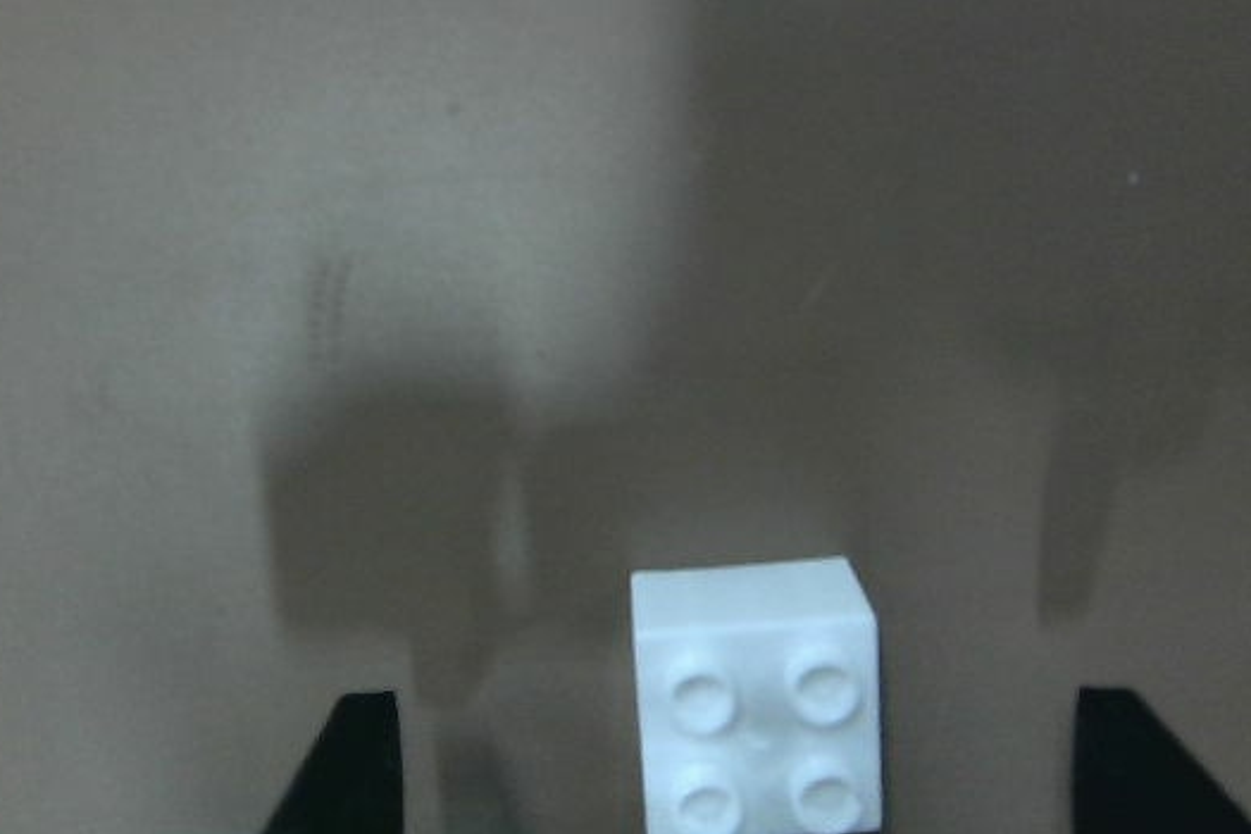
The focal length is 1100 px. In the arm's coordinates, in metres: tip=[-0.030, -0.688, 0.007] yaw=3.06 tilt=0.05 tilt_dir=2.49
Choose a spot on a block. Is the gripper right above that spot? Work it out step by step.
Block: pixel (751, 682)
Spot straight below the gripper: (742, 703)
Gap right in the image ≈ 0.001 m
Gap up in the image ≈ 0.006 m
Image right, in the arm's axes = (cos(yaw), sin(yaw)) = (cos(3.06), sin(3.06)) = (-0.997, 0.082)
Image up, in the arm's axes = (-sin(yaw), cos(yaw)) = (-0.082, -0.997)
Move = gap right · image right + gap up · image up = 0.001 · (-0.997, 0.082) + 0.006 · (-0.082, -0.997) = (-0.001, -0.006) m
New position = tip + move = (-0.030, -0.688) + (-0.001, -0.006) = (-0.031, -0.694) m
Distance to move = √((-0.001)² + (-0.006)²) = 0.006 m
Lined up (within 0.02 m)? 0.006 < 0.02, so yes
